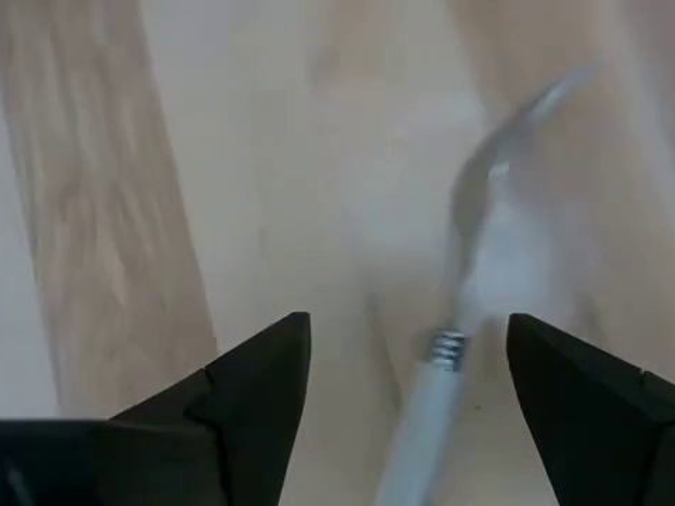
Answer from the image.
The camera sees the fork at pixel 467,294 at a depth of 12.0cm.
The range from the camera to the spot at 317,190 is 13.0cm.
Of the spot at 543,307 and the spot at 279,449, nearest the camera position is the spot at 279,449.
From the viewpoint of this photo, the spot at 644,347 is 11.3cm away.
Seen from the camera, the spot at 172,243 lies at a depth of 13.4cm.
The distance between the camera and the spot at 412,305 comes out to 12.2cm.
The distance from the camera to the spot at 72,298 is 13.5cm.
